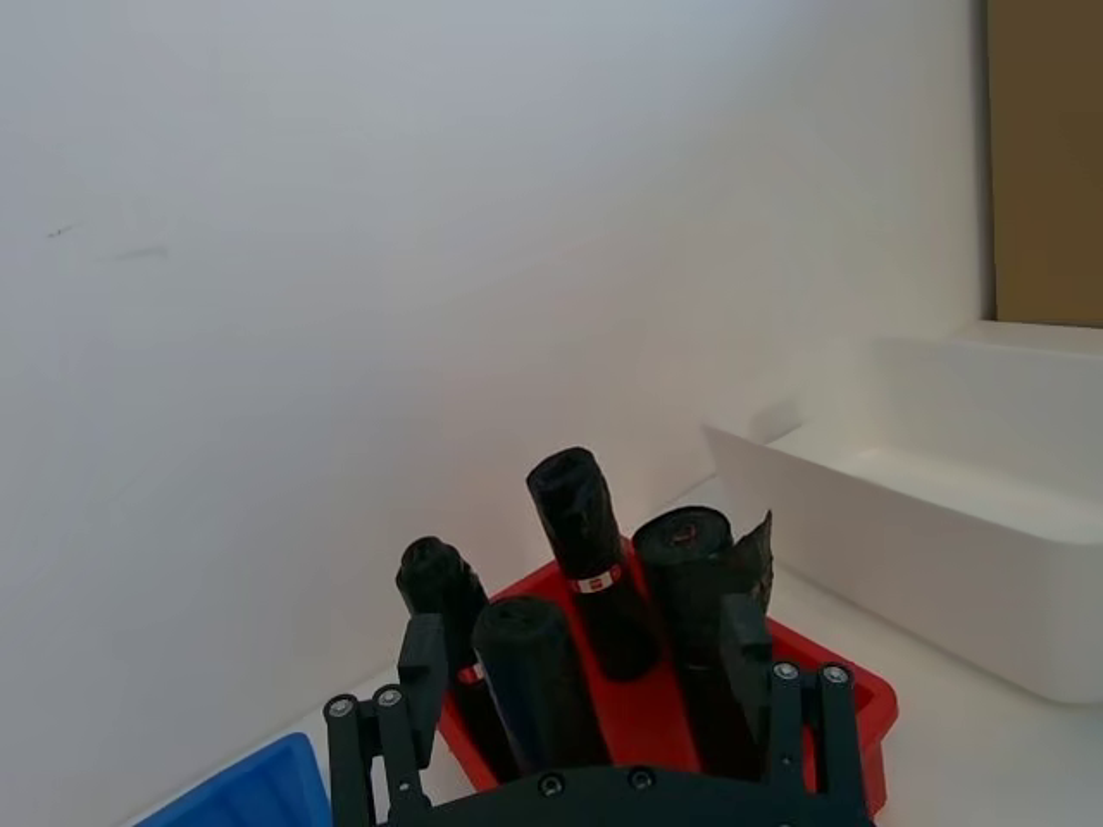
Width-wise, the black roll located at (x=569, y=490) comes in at 3.9cm.
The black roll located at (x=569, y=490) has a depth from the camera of 39.4cm.
